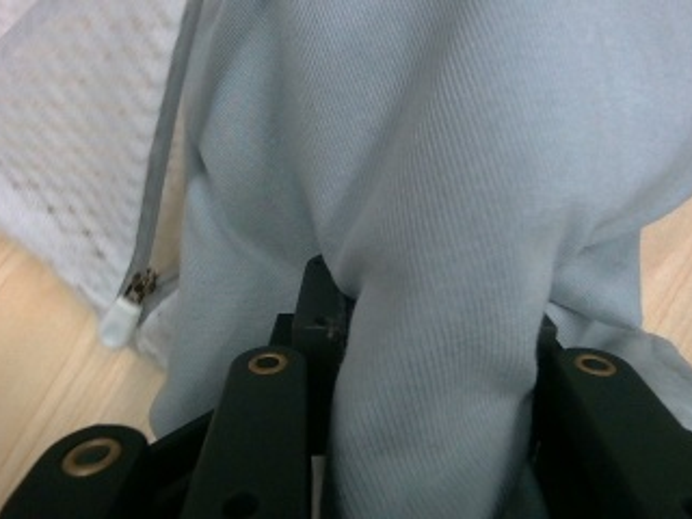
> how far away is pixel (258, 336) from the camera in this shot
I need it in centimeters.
10.8 centimeters
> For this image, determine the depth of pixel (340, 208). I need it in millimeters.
82 millimeters
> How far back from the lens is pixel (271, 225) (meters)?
0.105 meters
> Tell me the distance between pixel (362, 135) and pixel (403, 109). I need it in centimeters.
0.9 centimeters
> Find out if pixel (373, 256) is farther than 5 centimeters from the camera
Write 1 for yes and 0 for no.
1
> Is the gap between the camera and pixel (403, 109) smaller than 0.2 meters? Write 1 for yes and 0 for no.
1
